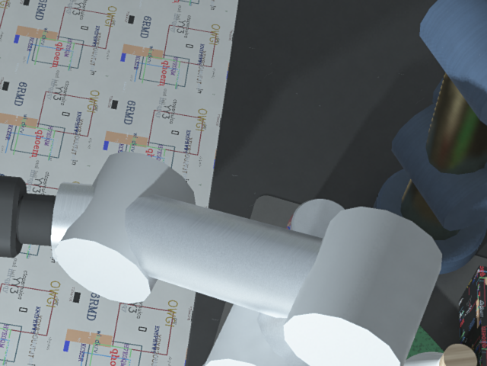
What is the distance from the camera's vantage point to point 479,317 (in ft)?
5.074

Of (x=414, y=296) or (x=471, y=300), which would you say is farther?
(x=471, y=300)

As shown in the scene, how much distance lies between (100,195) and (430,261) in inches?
14.70

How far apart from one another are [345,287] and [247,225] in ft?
0.546

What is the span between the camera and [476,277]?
158.1 cm

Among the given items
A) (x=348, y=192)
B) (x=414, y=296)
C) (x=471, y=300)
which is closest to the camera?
(x=414, y=296)

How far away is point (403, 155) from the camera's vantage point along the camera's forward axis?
1.573m

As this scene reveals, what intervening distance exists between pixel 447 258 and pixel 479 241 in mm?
49

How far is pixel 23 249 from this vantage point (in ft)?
7.944

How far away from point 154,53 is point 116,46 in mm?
73

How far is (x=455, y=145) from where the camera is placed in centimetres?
147.9

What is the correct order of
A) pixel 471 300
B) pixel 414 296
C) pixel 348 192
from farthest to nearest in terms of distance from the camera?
pixel 348 192 → pixel 471 300 → pixel 414 296

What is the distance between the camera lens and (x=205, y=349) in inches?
61.98

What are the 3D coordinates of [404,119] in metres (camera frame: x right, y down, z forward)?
(0.198, -0.078, 1.776)

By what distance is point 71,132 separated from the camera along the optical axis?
2.558 m

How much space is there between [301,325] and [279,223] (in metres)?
0.460

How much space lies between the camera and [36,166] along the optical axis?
2510 millimetres

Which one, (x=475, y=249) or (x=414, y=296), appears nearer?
(x=414, y=296)

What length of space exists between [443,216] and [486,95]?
238 mm

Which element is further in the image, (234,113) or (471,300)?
(234,113)

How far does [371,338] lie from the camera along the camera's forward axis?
1.187 meters

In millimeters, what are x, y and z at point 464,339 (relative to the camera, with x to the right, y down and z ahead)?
(246, 174, 1600)

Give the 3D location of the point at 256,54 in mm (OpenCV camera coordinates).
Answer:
(16, -160, 1797)
